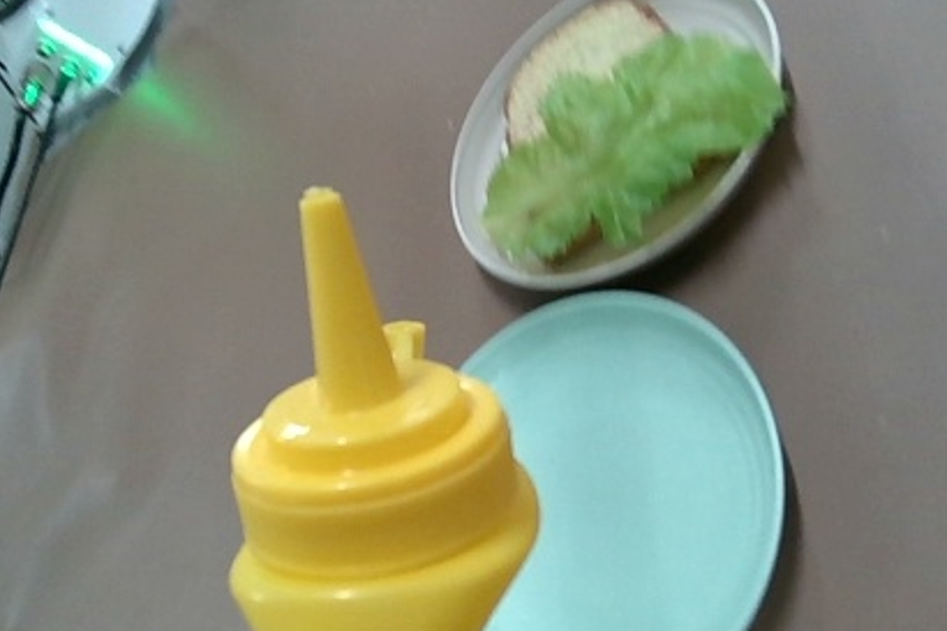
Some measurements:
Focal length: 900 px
If the camera moved only as far as the lettuce leaf is away, would it still fall short of the pointed nozzle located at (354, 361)? Answer: No
Which side of the yellow mustard bottle located at (384, 495) would I tap, right or left as seen in the image, to move it closer to the lettuce leaf? Answer: Left
To drag the lettuce leaf away from the yellow mustard bottle located at (384, 495), should I pull it rightward in the picture? Answer: Yes
Which of the pointed nozzle or the lettuce leaf could the wrist camera touch with a longer straight move? Answer: The lettuce leaf
